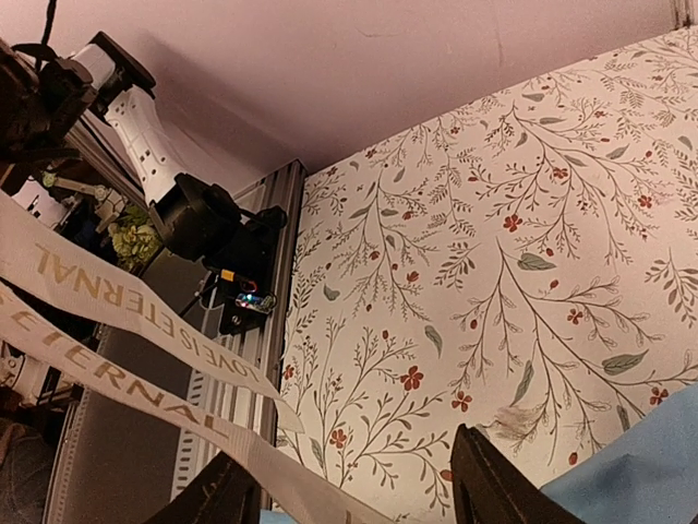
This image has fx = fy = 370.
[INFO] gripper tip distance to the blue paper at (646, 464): 0.118 metres
